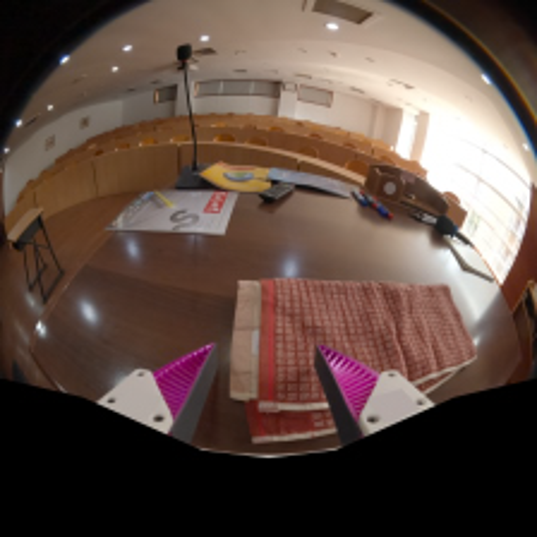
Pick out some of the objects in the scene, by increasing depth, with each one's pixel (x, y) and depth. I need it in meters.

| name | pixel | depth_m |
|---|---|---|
| red checkered cloth | [264, 427] | 0.147 |
| red checkered cloth | [418, 332] | 0.233 |
| black remote control | [281, 190] | 0.532 |
| black desk microphone | [190, 178] | 0.540 |
| wooden chair | [358, 166] | 2.355 |
| wooden chair | [312, 152] | 2.460 |

